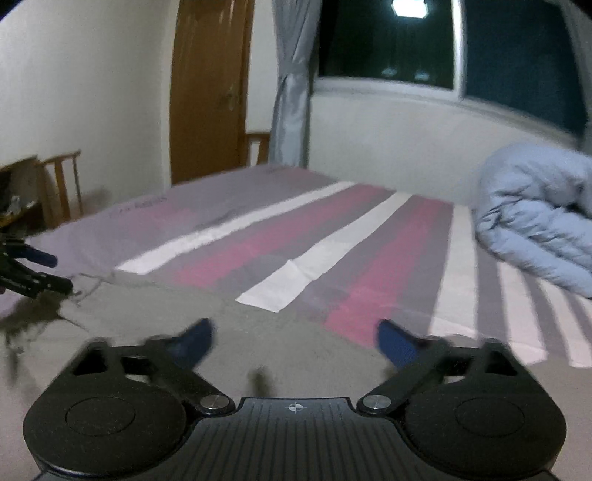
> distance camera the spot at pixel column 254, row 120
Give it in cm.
About 154 cm
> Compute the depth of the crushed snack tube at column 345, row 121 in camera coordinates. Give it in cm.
Crushed snack tube not visible
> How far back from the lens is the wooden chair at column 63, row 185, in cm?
About 131 cm
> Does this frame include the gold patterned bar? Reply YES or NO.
NO
